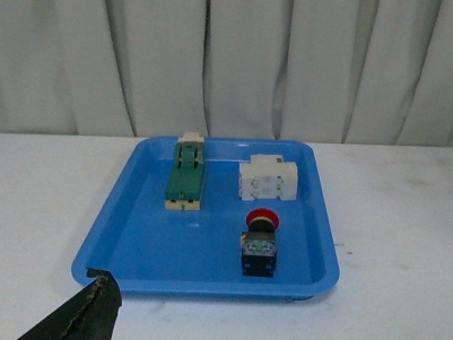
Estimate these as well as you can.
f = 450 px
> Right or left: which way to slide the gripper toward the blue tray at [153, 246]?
left
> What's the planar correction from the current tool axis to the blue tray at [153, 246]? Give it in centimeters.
left by 12.2cm, down by 24.8cm
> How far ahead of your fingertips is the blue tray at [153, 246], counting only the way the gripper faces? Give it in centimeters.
33.5cm
